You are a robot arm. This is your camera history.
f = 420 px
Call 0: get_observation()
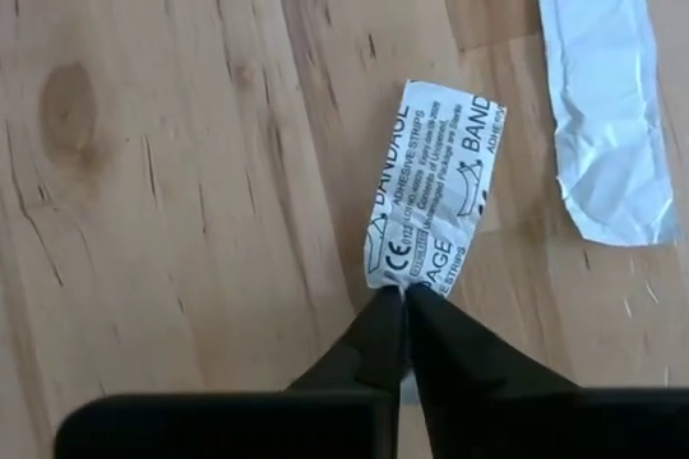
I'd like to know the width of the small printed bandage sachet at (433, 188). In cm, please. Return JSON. {"answer_cm": 2}
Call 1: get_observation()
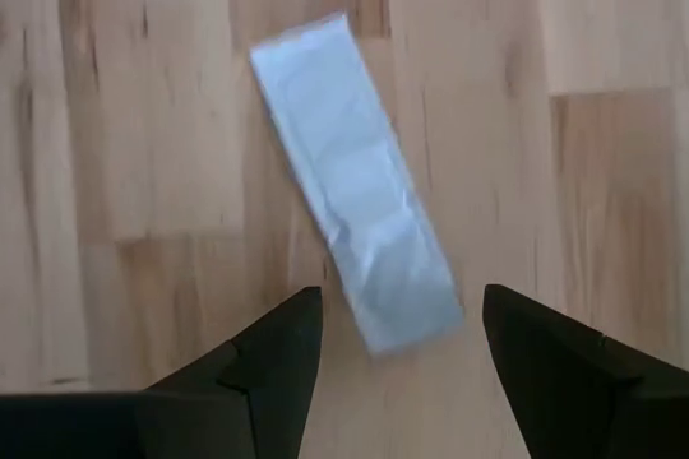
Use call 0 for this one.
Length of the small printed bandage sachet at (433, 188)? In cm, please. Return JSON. {"answer_cm": 4}
